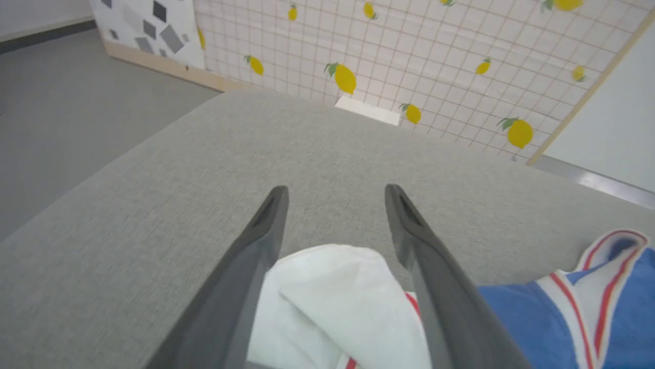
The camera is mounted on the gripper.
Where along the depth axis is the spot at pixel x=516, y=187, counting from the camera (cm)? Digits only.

30.2

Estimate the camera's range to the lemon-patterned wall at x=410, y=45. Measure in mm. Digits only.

719

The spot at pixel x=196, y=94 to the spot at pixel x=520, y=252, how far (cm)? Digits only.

113.8

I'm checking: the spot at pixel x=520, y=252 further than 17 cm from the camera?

yes

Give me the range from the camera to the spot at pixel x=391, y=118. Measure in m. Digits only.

0.831

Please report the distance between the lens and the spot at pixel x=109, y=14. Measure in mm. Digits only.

959

